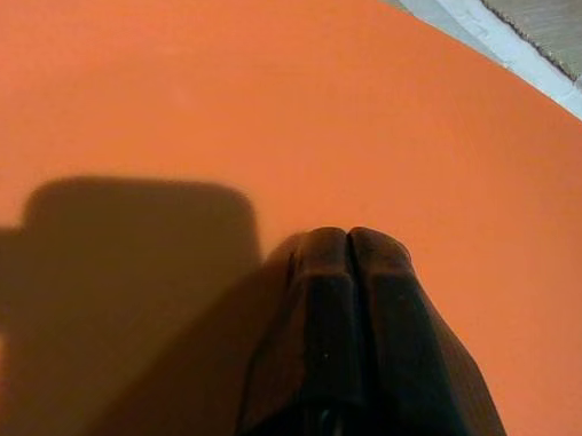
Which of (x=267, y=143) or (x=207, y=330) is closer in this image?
(x=207, y=330)

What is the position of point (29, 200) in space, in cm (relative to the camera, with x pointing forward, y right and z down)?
(9.7, -5.5, -0.4)

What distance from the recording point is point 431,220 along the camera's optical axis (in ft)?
0.369

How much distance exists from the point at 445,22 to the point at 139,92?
122 millimetres

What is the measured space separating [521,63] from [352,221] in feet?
0.356

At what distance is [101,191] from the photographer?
0.101m

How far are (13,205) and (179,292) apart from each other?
3.9 centimetres

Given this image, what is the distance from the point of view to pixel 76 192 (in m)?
0.100

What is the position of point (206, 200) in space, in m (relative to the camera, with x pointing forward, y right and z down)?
(0.106, -0.019, -0.004)

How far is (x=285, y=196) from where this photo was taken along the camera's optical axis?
11.0 cm

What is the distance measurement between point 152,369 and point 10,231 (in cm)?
4.1

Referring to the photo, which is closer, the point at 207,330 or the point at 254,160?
the point at 207,330

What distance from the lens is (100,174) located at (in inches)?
4.06

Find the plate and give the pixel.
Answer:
(165,79)

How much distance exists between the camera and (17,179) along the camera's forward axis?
0.098 metres

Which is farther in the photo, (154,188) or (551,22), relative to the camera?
(551,22)

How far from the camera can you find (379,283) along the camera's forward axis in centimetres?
7.1

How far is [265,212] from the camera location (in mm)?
107
